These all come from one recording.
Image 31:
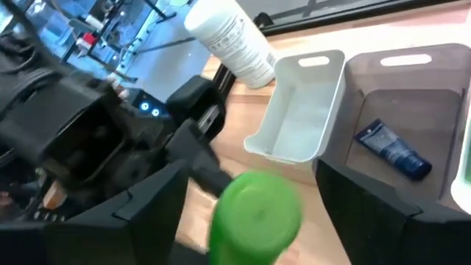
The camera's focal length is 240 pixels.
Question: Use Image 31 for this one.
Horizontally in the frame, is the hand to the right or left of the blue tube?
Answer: left

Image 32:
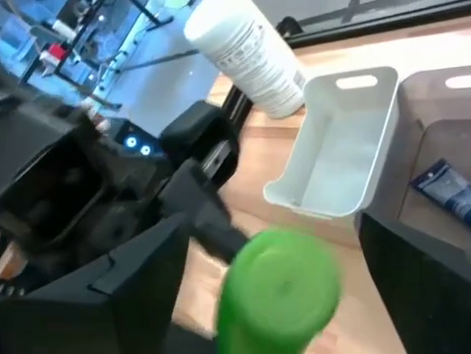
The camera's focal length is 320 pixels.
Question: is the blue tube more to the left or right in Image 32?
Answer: right

